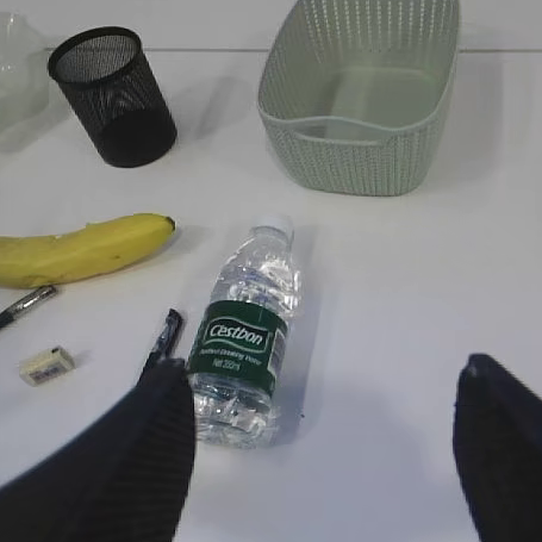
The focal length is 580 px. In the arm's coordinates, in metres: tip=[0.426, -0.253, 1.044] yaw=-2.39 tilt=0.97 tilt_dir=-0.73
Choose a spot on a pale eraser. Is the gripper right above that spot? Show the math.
Pale eraser: at (53, 362)
Spot straight below the gripper: (376, 519)
Error right in the picture ≈ -0.227 m
Error up in the picture ≈ 0.112 m
Picture right, in the arm's axes = (cos(yaw), sin(yaw)) = (cos(-2.39), sin(-2.39)) = (-0.731, -0.683)
Picture up, in the arm's axes = (-sin(yaw), cos(yaw)) = (0.683, -0.731)
Move = error right × picture right + error up × picture up = -0.227 × (-0.731, -0.683) + 0.112 × (0.683, -0.731) = (0.242, 0.073) m
New position = tip + move = (0.426, -0.253) + (0.242, 0.073) = (0.668, -0.180) m
Length of the move = √(0.242² + 0.073²) = 0.253 m
Lined up (within 0.02 m)? 0.253 ≥ 0.02, so no
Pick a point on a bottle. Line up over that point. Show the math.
Bottle: at (241, 343)
Spot straight below the gripper: (376, 519)
Error right in the picture ≈ -0.077 m
Error up in the picture ≈ 0.101 m
Picture right, in the arm's axes = (cos(yaw), sin(yaw)) = (cos(-2.39), sin(-2.39)) = (-0.731, -0.683)
Picture up, in the arm's axes = (-sin(yaw), cos(yaw)) = (0.683, -0.731)
Move = error right × picture right + error up × picture up = -0.077 × (-0.731, -0.683) + 0.101 × (0.683, -0.731) = (0.125, -0.021) m
New position = tip + move = (0.426, -0.253) + (0.125, -0.021) = (0.551, -0.274) m
Length of the move = √(0.125² + (-0.021)²) = 0.127 m
Lined up to begin with (within 0.02 m)? 0.127 ≥ 0.02, so no
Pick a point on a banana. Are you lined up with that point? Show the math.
Banana: at (50, 260)
Spot straight below the gripper: (376, 519)
Error right in the picture ≈ -0.244 m
Error up in the picture ≈ 0.197 m
Picture right, in the arm's axes = (cos(yaw), sin(yaw)) = (cos(-2.39), sin(-2.39)) = (-0.731, -0.683)
Picture up, in the arm's axes = (-sin(yaw), cos(yaw)) = (0.683, -0.731)
Move = error right × picture right + error up × picture up = -0.244 × (-0.731, -0.683) + 0.197 × (0.683, -0.731) = (0.313, 0.023) m
New position = tip + move = (0.426, -0.253) + (0.313, 0.023) = (0.739, -0.230) m
Length of the move = √(0.313² + 0.023²) = 0.314 m
Lined up (within 0.02 m)? 0.314 ≥ 0.02, so no
